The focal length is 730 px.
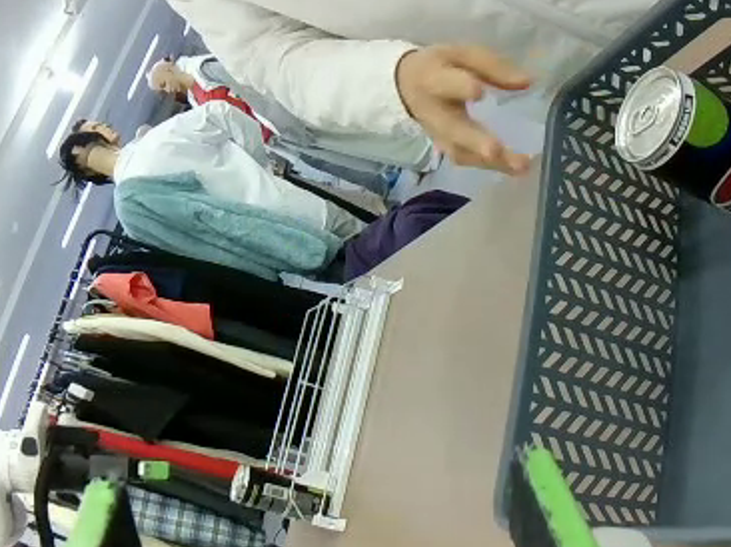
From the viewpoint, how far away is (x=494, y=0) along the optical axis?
0.603 m

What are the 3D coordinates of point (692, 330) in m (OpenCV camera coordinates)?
(0.239, 0.043, 0.496)

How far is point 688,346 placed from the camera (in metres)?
0.497

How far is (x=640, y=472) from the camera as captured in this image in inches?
18.49

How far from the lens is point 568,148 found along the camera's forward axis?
507mm

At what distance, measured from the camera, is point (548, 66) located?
666 mm

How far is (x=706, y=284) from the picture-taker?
0.498 m

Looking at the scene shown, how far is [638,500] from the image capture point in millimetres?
463

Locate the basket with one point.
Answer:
(598, 318)

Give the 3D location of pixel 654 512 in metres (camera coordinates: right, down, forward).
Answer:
(0.202, 0.167, 0.466)

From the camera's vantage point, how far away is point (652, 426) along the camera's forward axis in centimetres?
48.2
